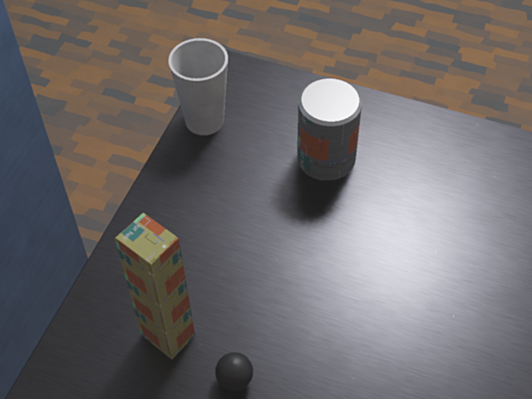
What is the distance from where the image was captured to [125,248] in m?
0.810

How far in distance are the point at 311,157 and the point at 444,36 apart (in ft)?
5.233

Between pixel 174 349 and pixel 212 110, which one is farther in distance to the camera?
pixel 212 110

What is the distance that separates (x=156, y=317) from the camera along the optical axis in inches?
34.86

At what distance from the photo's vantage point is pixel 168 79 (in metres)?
2.441

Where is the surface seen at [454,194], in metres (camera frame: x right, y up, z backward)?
(0.230, 0.007, -1.074)

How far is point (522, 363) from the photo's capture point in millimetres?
940

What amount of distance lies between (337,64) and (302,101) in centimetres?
148.0

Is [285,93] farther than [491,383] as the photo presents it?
Yes

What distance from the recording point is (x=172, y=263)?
2.713ft

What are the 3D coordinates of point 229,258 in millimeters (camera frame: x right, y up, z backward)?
(-42, -68, -1024)

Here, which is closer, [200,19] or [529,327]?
[529,327]

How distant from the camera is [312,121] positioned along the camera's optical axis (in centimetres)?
100.6

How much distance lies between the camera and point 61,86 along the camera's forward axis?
2431 millimetres

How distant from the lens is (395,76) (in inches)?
95.84

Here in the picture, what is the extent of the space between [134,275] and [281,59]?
171.0cm

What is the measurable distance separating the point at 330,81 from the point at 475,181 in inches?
8.76
